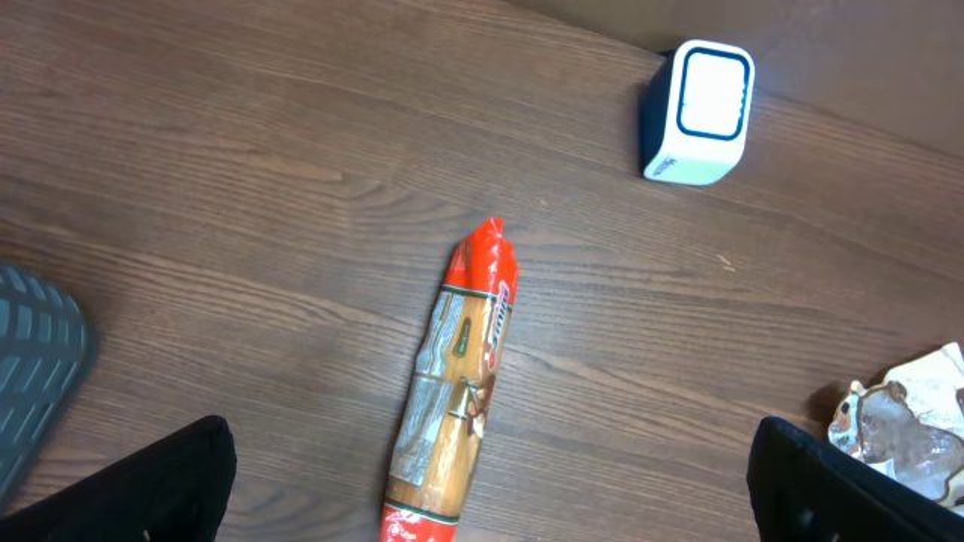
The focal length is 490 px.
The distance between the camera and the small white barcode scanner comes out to forty-eight centimetres.
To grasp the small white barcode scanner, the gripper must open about eleven centimetres.
